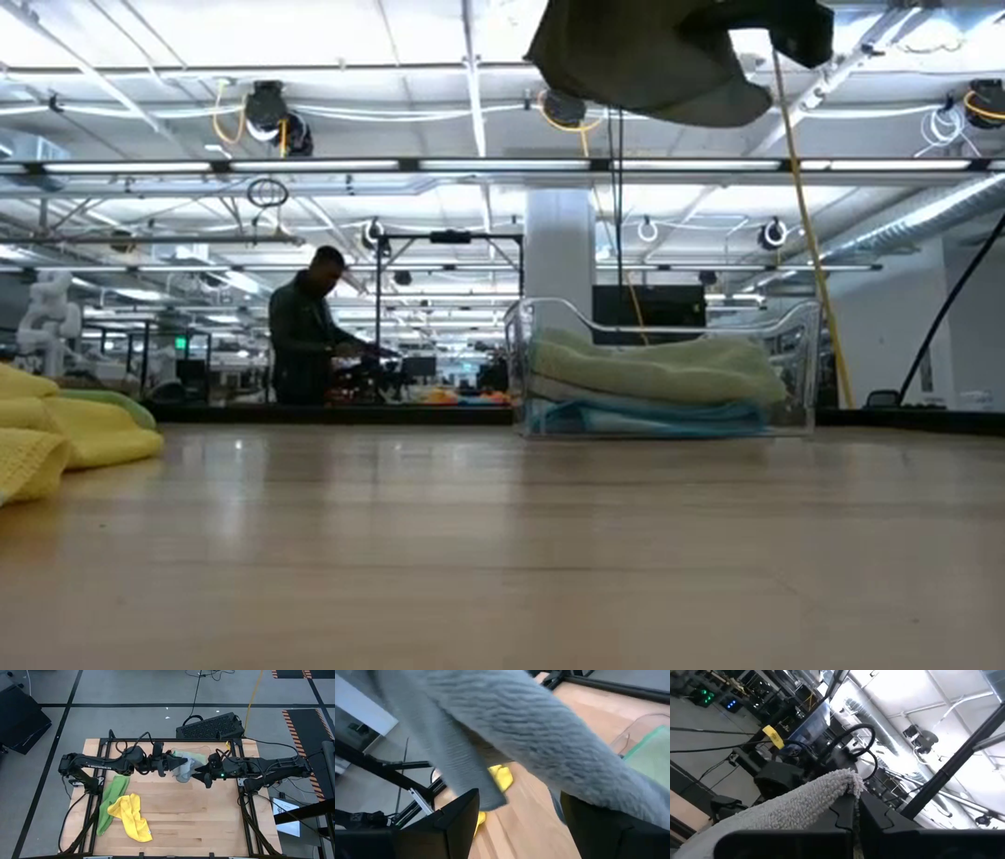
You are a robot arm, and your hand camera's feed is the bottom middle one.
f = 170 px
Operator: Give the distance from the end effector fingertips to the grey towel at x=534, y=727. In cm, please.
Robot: 4.7
